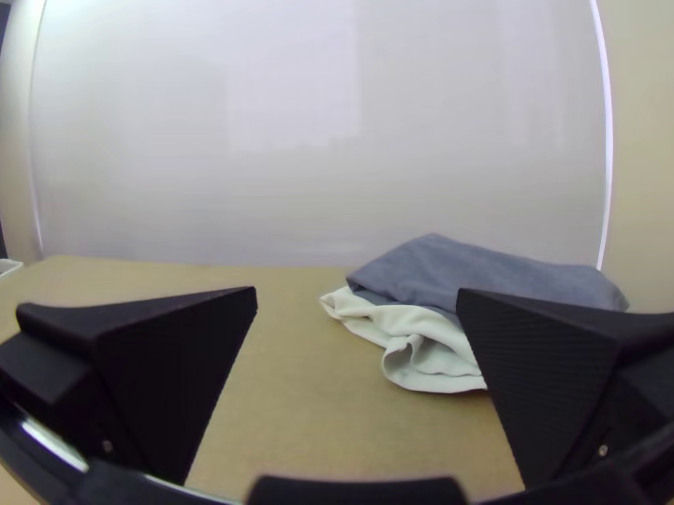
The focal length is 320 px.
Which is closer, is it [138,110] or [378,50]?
[378,50]

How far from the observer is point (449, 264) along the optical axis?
0.370 metres

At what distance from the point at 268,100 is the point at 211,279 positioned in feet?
1.237

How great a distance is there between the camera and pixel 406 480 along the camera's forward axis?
178 mm

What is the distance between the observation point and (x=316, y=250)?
27.25 inches

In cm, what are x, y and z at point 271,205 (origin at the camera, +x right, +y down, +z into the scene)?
(-14.3, -10.0, 67.8)

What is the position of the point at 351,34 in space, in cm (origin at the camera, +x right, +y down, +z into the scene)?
(2.3, -43.8, 54.1)

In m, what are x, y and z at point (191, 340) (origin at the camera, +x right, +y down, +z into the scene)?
(-0.036, 0.022, 0.071)

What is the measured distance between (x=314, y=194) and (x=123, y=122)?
572mm

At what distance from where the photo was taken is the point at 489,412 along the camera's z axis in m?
0.222

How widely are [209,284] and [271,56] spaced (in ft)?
1.554

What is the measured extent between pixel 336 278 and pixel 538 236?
1.532ft

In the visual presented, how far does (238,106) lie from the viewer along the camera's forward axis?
619 millimetres

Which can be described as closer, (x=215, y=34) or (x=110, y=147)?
(x=215, y=34)

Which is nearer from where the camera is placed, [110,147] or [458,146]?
[458,146]

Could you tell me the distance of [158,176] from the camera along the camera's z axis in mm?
701

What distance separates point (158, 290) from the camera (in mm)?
497

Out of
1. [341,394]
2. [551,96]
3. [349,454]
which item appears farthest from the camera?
[551,96]

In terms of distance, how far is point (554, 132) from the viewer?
21.45 inches

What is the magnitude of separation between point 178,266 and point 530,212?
0.756 m

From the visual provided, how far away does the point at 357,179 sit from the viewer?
635 millimetres

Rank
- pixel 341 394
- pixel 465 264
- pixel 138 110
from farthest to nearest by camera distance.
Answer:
pixel 138 110 > pixel 465 264 > pixel 341 394

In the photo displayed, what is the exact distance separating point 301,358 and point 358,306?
92 millimetres
